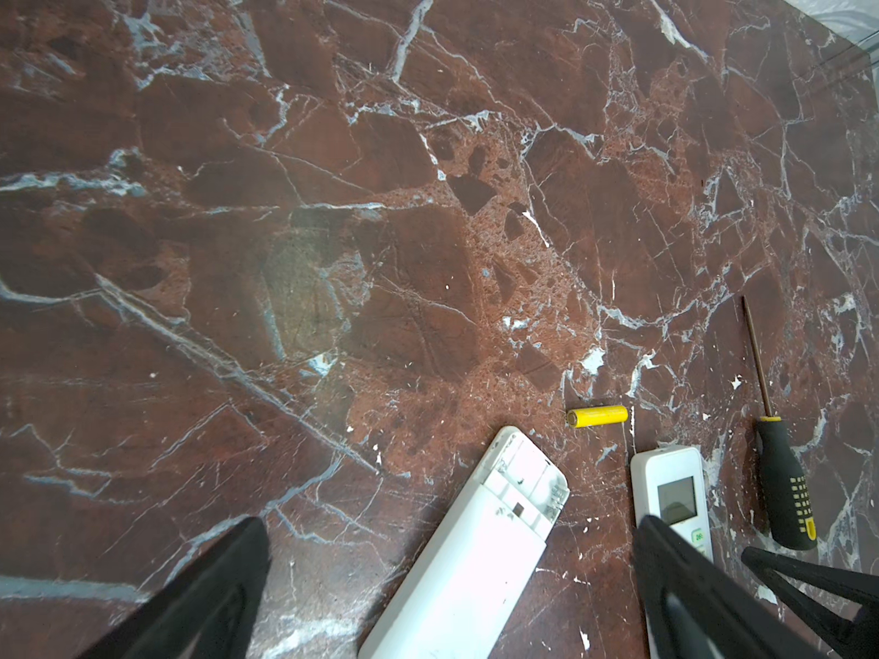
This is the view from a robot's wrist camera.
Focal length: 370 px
Input: Drawing a vertical line through the screwdriver at pixel x=788, y=502, how many of the bright yellow battery at pixel x=586, y=417 and the screwdriver at pixel x=788, y=502 lie strictly to its right in the picture: one or none?
Output: none
Input: In a horizontally flipped copy of this photo, is the bright yellow battery at pixel x=586, y=417 to the right or left of the screwdriver at pixel x=788, y=502?
Output: right
